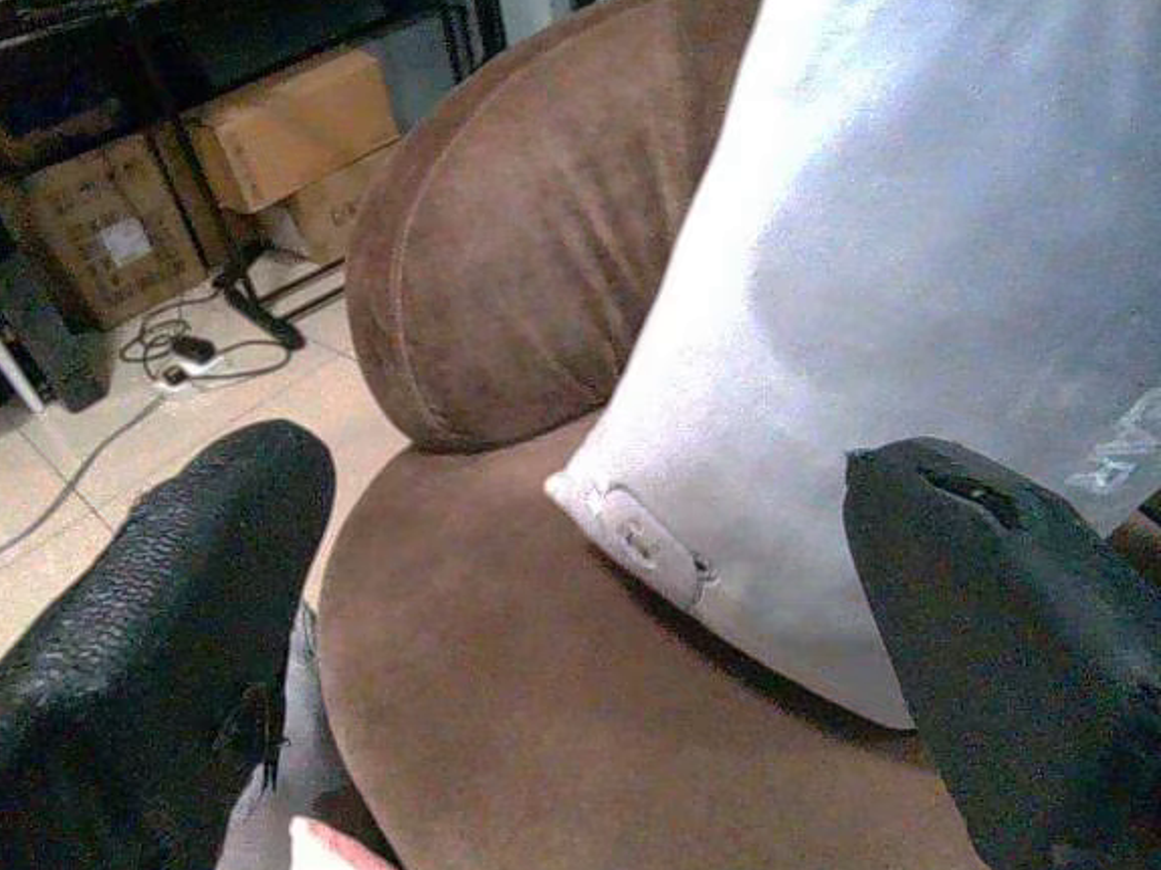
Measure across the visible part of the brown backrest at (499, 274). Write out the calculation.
True size ≈ 42.7 cm
Edge pixels: (432, 448), (606, 3)
Apparent size = √((606 - 432)² + (448 - 3)²) = 478 px
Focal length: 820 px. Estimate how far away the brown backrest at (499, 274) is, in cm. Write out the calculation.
Depth = focal length × true size / apparent size = 820 × 42.7 / 478 = 73.3 cm
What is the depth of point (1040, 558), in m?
0.07
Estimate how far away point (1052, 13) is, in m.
0.27
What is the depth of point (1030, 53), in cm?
27.5
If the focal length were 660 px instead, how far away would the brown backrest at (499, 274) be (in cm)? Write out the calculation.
Depth = focal length × true size / apparent size = 660 × 42.7 / 478 = 59.0 cm
